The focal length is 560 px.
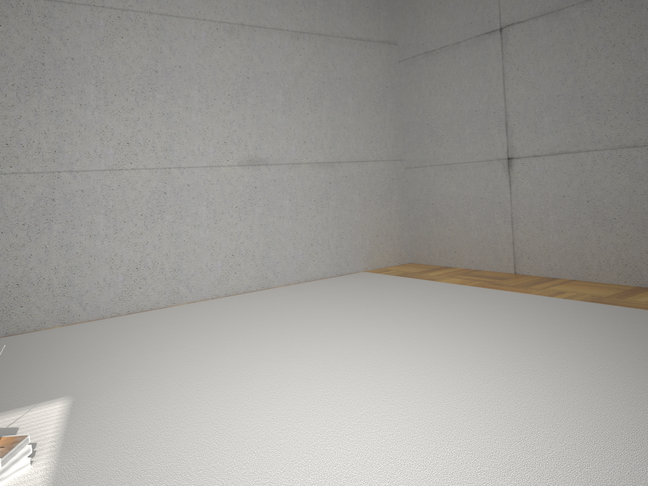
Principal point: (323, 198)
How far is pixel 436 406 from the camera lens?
2313 mm

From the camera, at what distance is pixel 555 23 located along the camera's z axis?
189 inches

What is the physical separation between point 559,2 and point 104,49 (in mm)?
3811

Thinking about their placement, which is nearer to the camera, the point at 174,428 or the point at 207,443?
the point at 207,443

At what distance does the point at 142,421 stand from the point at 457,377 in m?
1.42

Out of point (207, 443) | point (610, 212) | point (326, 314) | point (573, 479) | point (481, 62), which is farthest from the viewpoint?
point (481, 62)

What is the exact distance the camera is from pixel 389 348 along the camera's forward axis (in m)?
3.17

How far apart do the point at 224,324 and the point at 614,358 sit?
8.11 feet

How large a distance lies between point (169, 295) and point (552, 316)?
3036 mm

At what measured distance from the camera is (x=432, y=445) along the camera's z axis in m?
1.97

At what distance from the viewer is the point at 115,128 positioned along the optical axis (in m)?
4.56

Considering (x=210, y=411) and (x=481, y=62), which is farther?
(x=481, y=62)

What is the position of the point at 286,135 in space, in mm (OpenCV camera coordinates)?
(-365, -622, 5508)

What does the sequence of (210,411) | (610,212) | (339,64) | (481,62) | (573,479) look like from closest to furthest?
(573,479), (210,411), (610,212), (481,62), (339,64)

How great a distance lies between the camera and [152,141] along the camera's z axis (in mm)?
4735

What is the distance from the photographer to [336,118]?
19.2 ft

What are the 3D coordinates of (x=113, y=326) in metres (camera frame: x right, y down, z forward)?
(-1.57, 0.96, 4.18)

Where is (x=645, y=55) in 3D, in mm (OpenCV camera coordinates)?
(2428, -1078, 4221)

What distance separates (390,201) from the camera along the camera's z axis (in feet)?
20.6

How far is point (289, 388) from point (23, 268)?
2.59m

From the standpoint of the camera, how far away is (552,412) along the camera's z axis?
7.17 ft

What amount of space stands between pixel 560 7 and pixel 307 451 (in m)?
4.27

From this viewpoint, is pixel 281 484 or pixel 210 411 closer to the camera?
pixel 281 484
